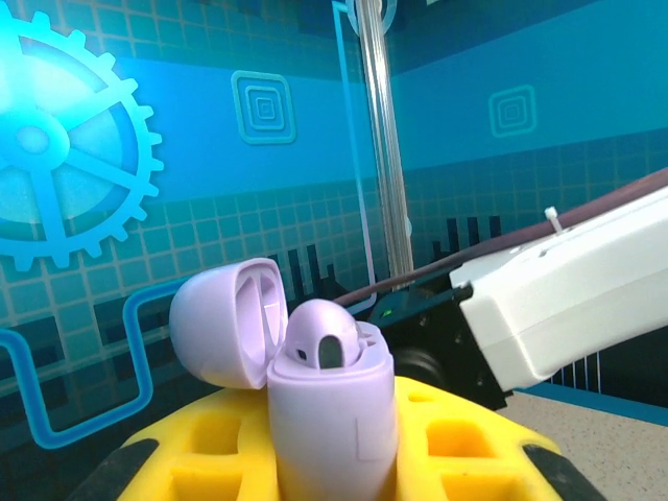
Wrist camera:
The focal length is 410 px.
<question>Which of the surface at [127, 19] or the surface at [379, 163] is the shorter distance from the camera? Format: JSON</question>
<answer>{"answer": "surface at [127, 19]"}</answer>
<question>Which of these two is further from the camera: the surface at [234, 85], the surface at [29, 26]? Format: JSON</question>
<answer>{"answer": "surface at [234, 85]"}</answer>
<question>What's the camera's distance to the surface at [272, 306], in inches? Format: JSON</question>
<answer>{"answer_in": 3.4}</answer>
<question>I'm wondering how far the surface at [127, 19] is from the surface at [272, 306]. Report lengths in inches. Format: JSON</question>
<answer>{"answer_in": 23.2}</answer>
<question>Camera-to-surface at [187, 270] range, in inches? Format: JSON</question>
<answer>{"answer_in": 22.5}</answer>
